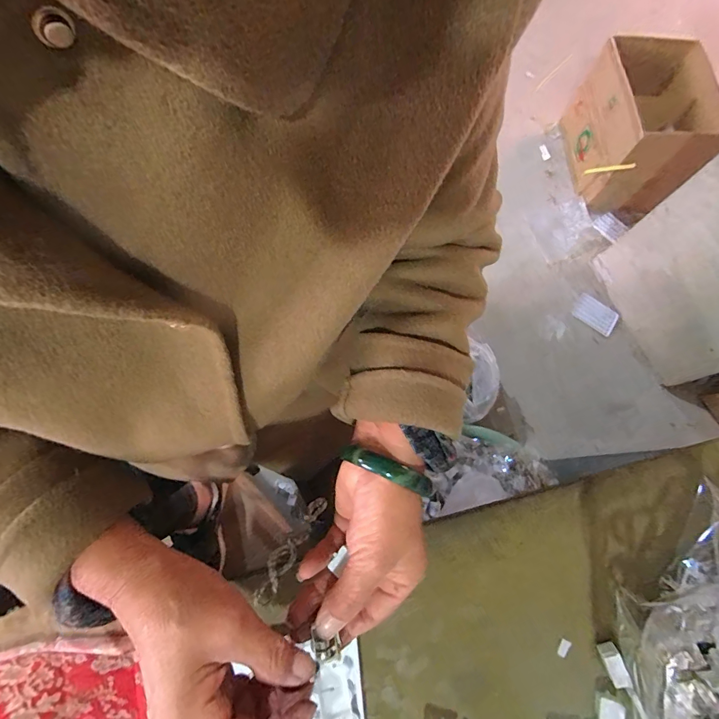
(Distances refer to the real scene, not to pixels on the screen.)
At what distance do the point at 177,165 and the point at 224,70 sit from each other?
0.127 ft

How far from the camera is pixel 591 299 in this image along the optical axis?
115.6cm

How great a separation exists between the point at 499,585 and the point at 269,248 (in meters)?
0.33

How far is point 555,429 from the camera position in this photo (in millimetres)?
1044

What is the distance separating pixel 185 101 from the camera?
0.12 meters

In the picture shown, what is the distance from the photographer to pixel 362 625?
264mm

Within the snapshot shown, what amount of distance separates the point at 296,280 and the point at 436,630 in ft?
0.99

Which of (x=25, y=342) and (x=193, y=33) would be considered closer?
(x=193, y=33)

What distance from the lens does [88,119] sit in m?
0.12

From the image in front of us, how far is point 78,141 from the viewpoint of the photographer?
126 mm

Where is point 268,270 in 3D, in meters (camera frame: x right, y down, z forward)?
(-0.048, -0.047, 0.204)

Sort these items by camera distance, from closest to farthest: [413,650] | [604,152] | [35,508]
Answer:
1. [35,508]
2. [413,650]
3. [604,152]

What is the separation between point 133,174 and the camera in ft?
0.44

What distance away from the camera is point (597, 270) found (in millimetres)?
1163

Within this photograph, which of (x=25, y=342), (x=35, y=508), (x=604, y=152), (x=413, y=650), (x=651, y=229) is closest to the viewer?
(x=25, y=342)

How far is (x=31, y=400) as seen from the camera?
0.597 ft

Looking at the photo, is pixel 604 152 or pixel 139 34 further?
pixel 604 152

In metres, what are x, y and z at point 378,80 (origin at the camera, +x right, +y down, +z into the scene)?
(0.007, -0.110, 0.151)

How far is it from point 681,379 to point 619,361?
148 millimetres

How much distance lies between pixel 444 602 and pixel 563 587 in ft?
0.34

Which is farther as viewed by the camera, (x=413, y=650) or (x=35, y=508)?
(x=413, y=650)

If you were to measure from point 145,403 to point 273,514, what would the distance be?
682mm

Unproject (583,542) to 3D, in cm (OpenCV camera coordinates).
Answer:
(19.7, 16.1, 33.8)
